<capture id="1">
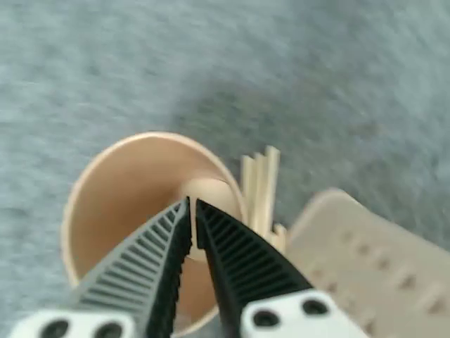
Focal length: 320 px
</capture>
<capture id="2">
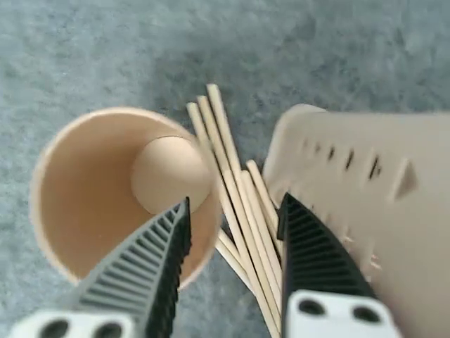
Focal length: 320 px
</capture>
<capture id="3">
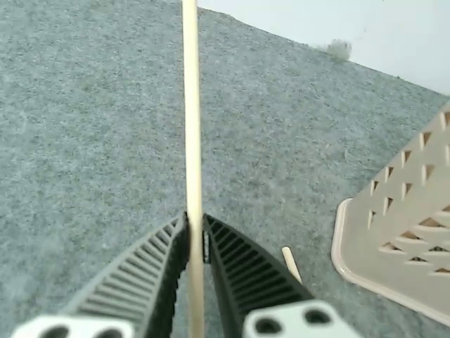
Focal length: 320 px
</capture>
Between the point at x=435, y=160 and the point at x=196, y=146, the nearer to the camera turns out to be the point at x=196, y=146.
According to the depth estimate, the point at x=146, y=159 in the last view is 24.3 cm from the camera.
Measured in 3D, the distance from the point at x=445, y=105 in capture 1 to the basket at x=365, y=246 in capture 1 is 14.4 cm.
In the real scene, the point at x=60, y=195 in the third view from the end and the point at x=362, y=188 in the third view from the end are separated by 21.6 cm, point to point.
